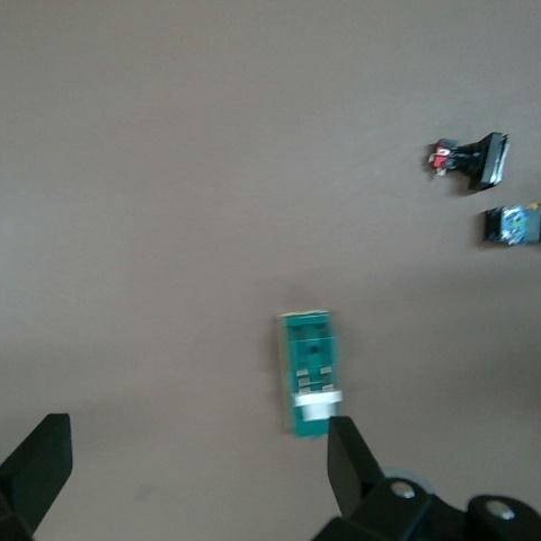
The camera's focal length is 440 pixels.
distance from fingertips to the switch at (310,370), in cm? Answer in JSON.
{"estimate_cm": 25.6}
